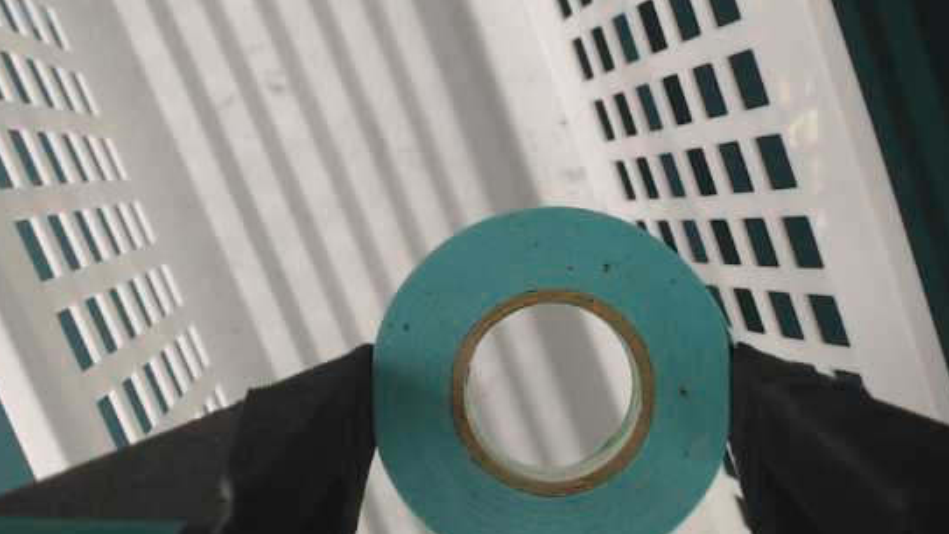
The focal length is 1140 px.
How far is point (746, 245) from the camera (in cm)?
23.1
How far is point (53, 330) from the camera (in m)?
0.179
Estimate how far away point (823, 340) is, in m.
0.218
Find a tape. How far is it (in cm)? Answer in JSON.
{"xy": [582, 517], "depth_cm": 15.5}
